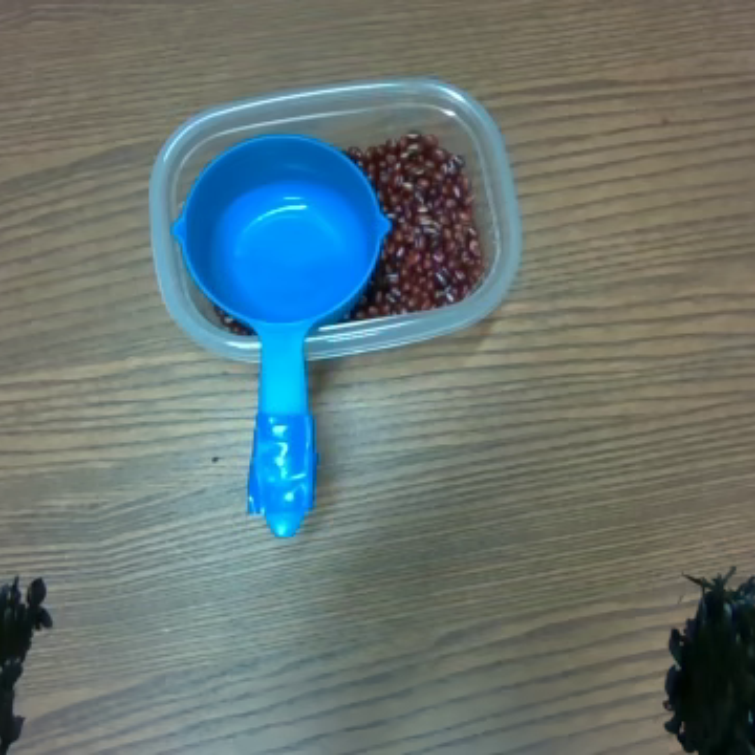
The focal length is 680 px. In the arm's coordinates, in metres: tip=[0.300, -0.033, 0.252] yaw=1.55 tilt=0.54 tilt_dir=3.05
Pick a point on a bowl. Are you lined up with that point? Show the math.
Bowl: at (359, 114)
Going straight down, the gripper lands at: (343, 496)
Gap right in the image ≈ 0.006 m
Gap up in the image ≈ 0.177 m
Image right, in the arm's axes = (cos(yaw), sin(yaw)) = (cos(1.55), sin(1.55)) = (0.021, 1.000)
Image up, in the arm's axes = (-sin(yaw), cos(yaw)) = (-1.000, 0.021)
Move = gap right × image right + gap up × image up = 0.006 × (0.021, 1.000) + 0.177 × (-1.000, 0.021) = (-0.177, 0.010) m
Goal = tip + move = (0.300, -0.033) + (-0.177, 0.010) = (0.123, -0.023) m
Length of the move = √((-0.177)² + 0.010²) = 0.177 m
Lined up (within 0.02 m)? 0.177 ≥ 0.02, so no
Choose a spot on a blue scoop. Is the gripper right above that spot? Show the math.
Blue scoop: at (279, 229)
Going straight down, the gripper lands at: (343, 496)
Gap right in the image ≈ -0.032 m
Gap up in the image ≈ 0.131 m
Image right, in the arm's axes = (cos(yaw), sin(yaw)) = (cos(1.55), sin(1.55)) = (0.021, 1.000)
Image up, in the arm's axes = (-sin(yaw), cos(yaw)) = (-1.000, 0.021)
Move = gap right × image right + gap up × image up = -0.032 × (0.021, 1.000) + 0.131 × (-1.000, 0.021) = (-0.132, -0.029) m
Goal = tip + move = (0.300, -0.033) + (-0.132, -0.029) = (0.168, -0.062) m
Length of the move = √((-0.132)² + (-0.029)²) = 0.135 m
Lined up (within 0.02 m)? 0.135 ≥ 0.02, so no
